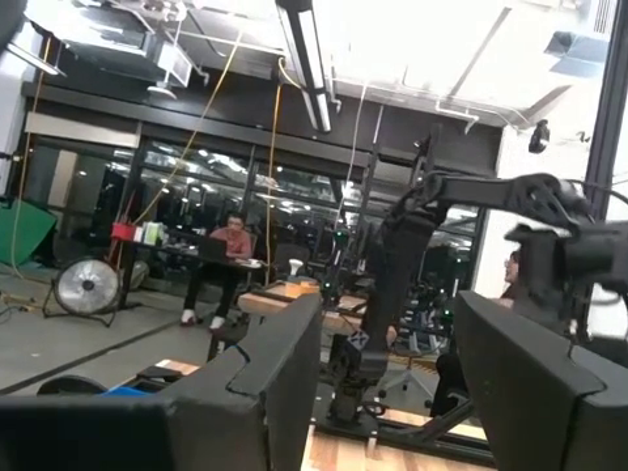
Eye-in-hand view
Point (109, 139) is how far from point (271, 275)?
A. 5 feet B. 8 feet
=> B
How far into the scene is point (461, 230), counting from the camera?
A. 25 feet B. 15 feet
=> B
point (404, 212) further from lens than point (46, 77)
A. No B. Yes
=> A
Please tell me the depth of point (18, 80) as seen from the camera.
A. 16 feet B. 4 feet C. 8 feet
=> A
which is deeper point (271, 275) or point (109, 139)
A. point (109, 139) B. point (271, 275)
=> A
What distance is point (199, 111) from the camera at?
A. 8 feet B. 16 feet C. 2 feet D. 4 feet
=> B
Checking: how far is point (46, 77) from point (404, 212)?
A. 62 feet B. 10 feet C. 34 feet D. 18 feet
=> D
